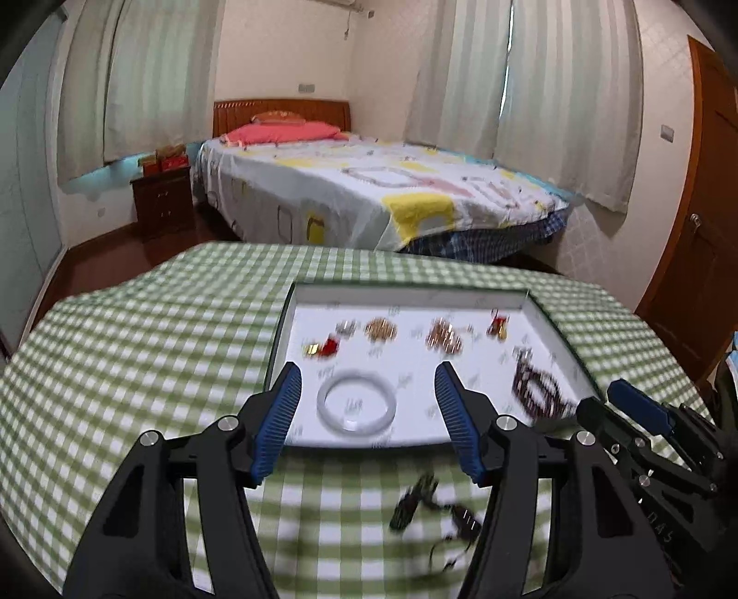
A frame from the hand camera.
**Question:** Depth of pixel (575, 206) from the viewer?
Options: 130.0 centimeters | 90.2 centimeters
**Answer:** 130.0 centimeters

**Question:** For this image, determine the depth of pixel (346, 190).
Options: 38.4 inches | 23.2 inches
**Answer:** 23.2 inches

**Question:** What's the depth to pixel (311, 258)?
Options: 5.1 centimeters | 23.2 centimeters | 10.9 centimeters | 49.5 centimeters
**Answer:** 49.5 centimeters

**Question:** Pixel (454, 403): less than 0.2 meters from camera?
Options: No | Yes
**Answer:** Yes

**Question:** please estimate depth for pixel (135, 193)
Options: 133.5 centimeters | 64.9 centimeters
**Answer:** 133.5 centimeters

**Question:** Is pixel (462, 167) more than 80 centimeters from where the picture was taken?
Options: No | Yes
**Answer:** Yes

